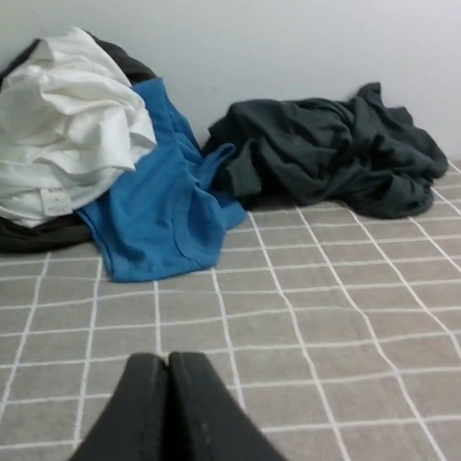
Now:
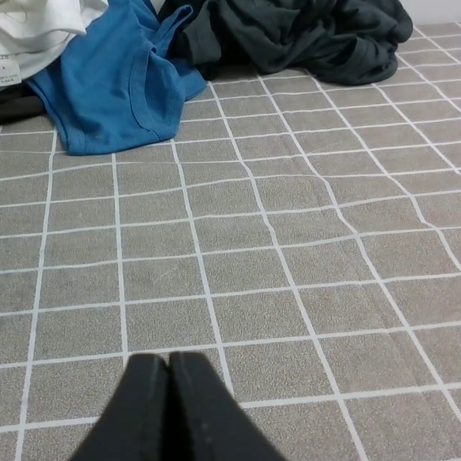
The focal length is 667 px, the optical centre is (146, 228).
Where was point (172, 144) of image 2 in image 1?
[212, 272]
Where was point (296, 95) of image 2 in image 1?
[334, 227]
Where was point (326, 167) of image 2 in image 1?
[365, 301]
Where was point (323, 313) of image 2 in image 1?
[363, 453]
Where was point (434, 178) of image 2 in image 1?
out of view
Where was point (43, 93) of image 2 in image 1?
[91, 222]
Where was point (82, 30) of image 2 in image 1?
[131, 167]
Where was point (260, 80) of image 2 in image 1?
[299, 212]
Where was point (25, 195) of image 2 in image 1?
[70, 321]
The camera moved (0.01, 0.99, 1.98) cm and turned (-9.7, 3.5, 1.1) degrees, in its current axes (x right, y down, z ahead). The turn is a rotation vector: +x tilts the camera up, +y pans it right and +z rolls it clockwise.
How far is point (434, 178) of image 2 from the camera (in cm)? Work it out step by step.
Same point in image 1: out of view, so can't triangulate
Estimated depth ≈ 47.8 cm
